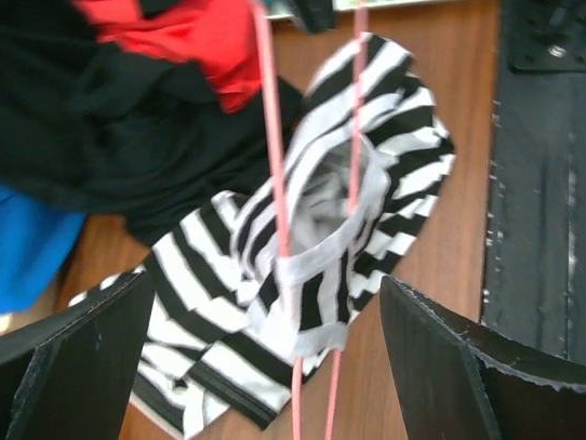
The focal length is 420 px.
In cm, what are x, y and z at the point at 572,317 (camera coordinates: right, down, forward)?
(21.2, 7.4, 32.0)

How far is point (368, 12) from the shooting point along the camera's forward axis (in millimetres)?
433

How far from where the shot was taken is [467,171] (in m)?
0.370

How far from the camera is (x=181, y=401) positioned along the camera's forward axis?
36.2 cm

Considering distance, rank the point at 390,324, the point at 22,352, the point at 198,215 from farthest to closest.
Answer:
the point at 198,215
the point at 390,324
the point at 22,352

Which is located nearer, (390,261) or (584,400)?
(584,400)

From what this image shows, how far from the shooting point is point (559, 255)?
334mm

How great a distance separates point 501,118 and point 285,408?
313 mm

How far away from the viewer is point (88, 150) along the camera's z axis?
395mm

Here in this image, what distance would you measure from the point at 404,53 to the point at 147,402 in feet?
1.238

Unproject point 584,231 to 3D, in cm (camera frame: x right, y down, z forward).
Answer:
(23.1, 0.9, 33.3)

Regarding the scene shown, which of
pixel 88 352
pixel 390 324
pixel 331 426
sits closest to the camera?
pixel 88 352

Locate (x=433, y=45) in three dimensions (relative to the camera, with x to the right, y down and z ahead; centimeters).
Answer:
(13.7, -17.0, 40.9)

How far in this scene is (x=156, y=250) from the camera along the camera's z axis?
0.385m

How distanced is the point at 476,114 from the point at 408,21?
123 millimetres

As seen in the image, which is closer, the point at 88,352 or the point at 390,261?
the point at 88,352

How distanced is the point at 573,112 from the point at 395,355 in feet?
1.112

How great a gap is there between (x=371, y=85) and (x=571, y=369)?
0.304 metres

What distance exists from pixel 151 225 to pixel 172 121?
0.099 m

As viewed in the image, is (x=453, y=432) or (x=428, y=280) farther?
(x=428, y=280)

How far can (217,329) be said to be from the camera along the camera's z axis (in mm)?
335

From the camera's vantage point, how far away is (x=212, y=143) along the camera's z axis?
0.394 metres

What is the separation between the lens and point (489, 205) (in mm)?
358
